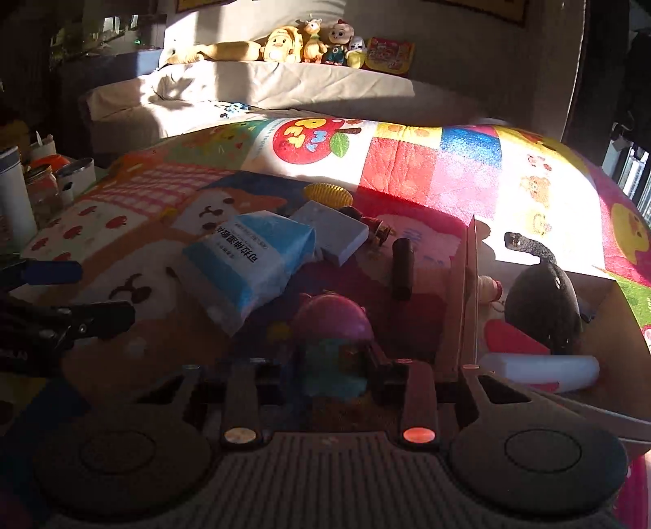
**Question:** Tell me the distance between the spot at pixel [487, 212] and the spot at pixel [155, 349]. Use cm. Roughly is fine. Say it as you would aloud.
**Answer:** forty-one centimetres

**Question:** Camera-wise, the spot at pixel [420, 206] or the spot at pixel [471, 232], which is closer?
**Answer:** the spot at pixel [471, 232]

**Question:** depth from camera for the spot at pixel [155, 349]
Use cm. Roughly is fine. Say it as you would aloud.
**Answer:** eighteen centimetres

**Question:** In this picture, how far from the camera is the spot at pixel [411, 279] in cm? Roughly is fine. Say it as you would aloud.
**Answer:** twenty-six centimetres

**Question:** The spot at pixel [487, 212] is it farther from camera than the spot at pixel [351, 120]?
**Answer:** no

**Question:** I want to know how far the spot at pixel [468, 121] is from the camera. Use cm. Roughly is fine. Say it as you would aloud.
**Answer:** one hundred eleven centimetres

